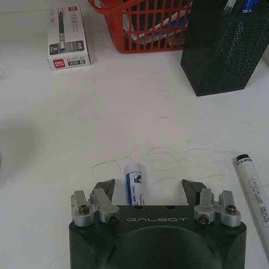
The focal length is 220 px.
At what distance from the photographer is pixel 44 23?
398 millimetres

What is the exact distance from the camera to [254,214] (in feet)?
0.681

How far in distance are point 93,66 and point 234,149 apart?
0.229 meters

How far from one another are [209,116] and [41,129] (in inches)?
8.22

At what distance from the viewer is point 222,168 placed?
0.237 m

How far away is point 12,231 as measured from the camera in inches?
8.02

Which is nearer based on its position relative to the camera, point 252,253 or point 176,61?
point 252,253

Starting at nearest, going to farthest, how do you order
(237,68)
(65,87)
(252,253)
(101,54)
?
(252,253) → (237,68) → (65,87) → (101,54)

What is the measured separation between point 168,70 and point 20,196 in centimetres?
25.0

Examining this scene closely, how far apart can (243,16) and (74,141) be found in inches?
8.64

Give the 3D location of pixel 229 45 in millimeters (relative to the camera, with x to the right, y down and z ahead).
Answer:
(103, -97, 236)

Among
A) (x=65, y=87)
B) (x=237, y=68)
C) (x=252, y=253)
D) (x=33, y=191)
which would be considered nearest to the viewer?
(x=252, y=253)

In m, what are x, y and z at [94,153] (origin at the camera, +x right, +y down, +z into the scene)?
(-0.046, 0.022, 0.249)

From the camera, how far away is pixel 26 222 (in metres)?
0.208

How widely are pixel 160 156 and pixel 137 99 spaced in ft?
0.293

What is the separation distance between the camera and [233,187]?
0.735 ft

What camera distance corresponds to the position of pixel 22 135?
10.37 inches

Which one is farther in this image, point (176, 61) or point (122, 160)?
point (176, 61)

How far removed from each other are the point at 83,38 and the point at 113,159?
0.205 meters

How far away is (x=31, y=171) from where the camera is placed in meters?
0.237

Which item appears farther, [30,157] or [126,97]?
[126,97]

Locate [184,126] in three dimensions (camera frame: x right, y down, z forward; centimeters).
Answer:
(6.1, -1.0, 26.9)

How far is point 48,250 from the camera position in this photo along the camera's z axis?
19.5 cm
